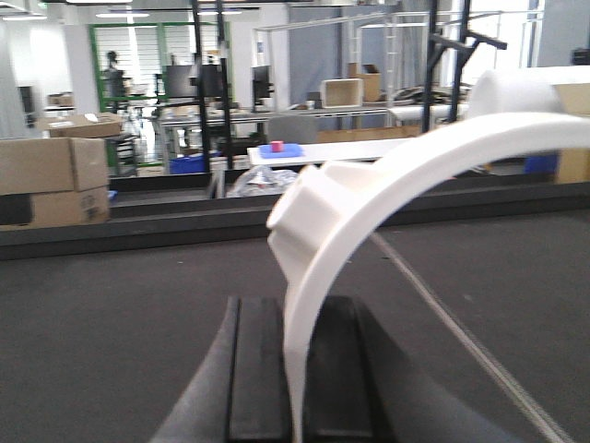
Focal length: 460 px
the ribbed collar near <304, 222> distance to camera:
3.7 inches
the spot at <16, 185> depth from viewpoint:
47.6 inches
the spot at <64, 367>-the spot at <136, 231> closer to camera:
the spot at <64, 367>
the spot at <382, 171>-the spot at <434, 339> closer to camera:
the spot at <382, 171>
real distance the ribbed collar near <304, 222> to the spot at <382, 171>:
0.8 inches
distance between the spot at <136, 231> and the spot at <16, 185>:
13.9 inches
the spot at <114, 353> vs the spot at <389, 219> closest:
the spot at <114, 353>
